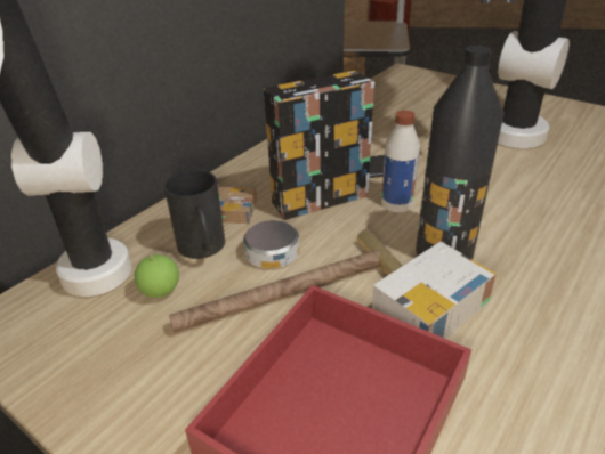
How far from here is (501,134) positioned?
1063 millimetres

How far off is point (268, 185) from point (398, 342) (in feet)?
1.450

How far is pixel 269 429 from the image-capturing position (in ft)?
1.861

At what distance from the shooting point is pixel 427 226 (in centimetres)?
75.1

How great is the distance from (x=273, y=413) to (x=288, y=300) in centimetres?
18.1

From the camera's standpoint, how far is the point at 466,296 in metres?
0.649

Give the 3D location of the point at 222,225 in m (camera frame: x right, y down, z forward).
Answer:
(-0.125, -0.003, 0.812)

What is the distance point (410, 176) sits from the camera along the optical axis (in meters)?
0.856

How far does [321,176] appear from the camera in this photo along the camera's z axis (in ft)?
2.840

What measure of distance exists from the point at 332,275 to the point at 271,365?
6.64 inches

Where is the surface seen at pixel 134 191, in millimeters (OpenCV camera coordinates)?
(-365, -78, 1132)

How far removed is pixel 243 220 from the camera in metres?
0.876

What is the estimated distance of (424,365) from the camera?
630 millimetres

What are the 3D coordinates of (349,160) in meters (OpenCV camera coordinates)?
(0.079, -0.112, 0.873)

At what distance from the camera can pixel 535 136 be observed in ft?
3.428
